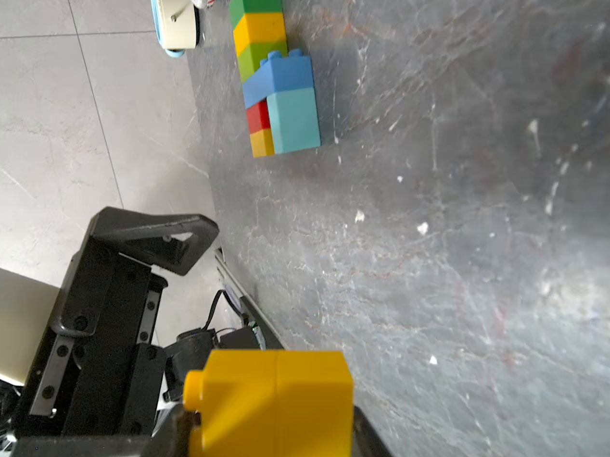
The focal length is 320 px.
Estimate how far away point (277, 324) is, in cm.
44.9
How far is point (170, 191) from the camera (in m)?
0.662
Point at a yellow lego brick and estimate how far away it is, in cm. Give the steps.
Location: (258, 27)
Edge pixels: (233, 36), (284, 29)
Span in the image = sqrt((284 - 233)^2 + (36 - 29)^2) = 51 px
Real span: about 4.1 cm
Distance = focal length * real span / span in the image = 320 * 4.1 / 51 = 25.7 cm
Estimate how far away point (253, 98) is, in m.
0.258
